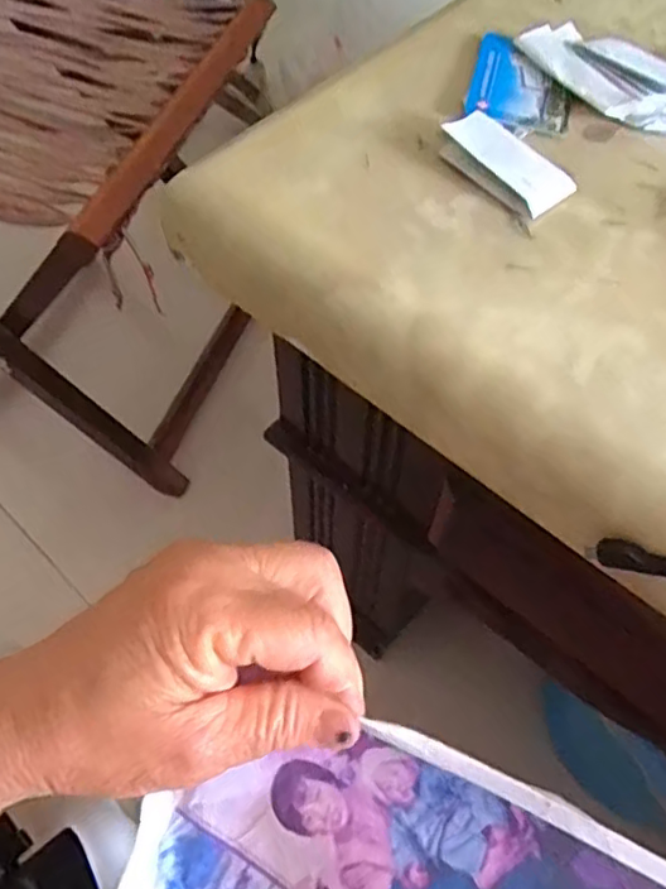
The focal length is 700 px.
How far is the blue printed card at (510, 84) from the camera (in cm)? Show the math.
Edge pixels: (472, 71), (569, 107)
Real span ~ 5.7 cm
Span in the image = sqrt((569 - 472)**2 + (107 - 71)**2) = 103 px
Distance = focal length * real span / span in the image = 700 * 5.7 / 103 = 38.7 cm
